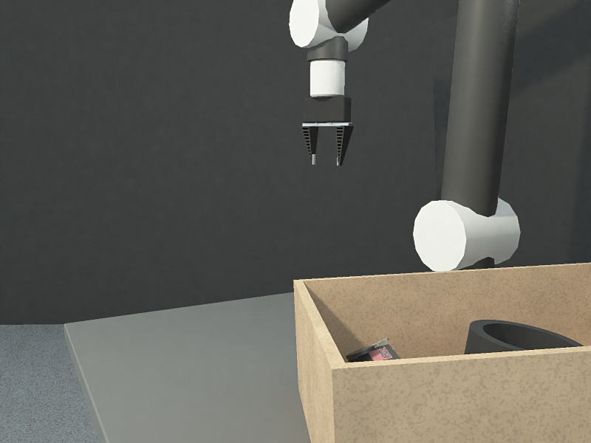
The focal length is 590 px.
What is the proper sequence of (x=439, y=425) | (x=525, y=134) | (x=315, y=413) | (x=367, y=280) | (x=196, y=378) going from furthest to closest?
(x=525, y=134) > (x=196, y=378) > (x=367, y=280) > (x=315, y=413) > (x=439, y=425)

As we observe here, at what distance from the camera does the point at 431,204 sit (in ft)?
2.621

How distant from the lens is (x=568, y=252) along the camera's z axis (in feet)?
3.383

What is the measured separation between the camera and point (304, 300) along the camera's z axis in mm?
529

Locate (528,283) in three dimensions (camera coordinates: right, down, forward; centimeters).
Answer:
(25.6, 6.8, 64.6)

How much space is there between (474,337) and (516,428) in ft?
0.493

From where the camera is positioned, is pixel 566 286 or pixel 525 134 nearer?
pixel 566 286

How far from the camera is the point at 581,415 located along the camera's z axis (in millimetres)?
351

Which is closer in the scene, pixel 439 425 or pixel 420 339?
pixel 439 425

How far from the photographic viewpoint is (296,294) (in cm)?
59.8

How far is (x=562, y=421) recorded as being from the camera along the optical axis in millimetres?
350

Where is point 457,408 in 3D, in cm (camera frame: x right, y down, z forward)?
(9.5, 11.0, 34.5)

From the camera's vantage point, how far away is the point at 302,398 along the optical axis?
58.9 cm

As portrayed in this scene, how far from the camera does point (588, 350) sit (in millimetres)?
349

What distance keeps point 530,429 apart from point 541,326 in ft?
1.084

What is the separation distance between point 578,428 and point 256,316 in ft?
2.237

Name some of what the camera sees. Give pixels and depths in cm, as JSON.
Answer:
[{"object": "key", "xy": [365, 350], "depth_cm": 54.6}]
